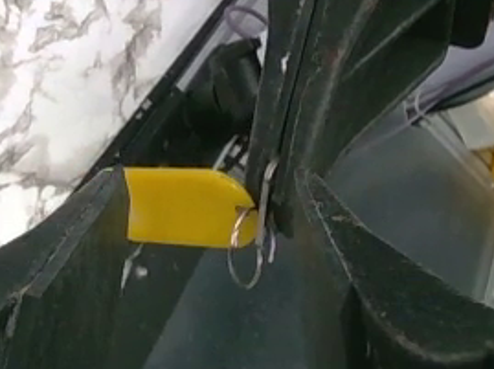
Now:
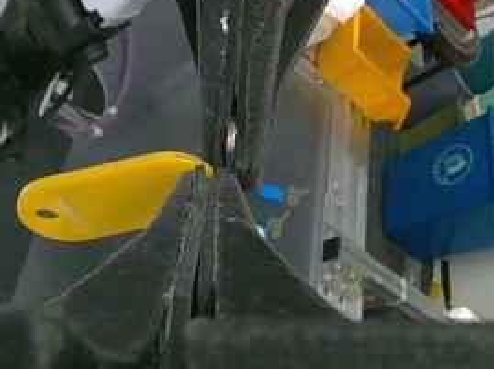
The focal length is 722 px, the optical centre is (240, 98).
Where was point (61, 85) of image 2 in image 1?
[236, 148]
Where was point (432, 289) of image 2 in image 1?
out of view
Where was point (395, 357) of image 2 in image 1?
on the gripper
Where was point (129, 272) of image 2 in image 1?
on the gripper
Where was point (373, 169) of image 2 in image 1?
out of view
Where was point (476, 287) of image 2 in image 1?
out of view
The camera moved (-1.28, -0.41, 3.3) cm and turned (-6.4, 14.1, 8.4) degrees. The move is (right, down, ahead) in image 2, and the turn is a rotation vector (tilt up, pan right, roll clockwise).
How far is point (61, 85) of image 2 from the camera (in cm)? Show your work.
Same point in image 1: (236, 148)
Lens distortion: small
Corrected for the turn = (236, 148) rotated by (6.4, -14.1, -8.4) degrees = (57, 81)
Shift in x = 57 - 61 = -4 px, too small to triangulate
Depth by eye: about 72.8 cm
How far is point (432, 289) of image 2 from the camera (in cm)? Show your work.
Same point in image 1: out of view, so can't triangulate
Depth by eye: about 262.5 cm
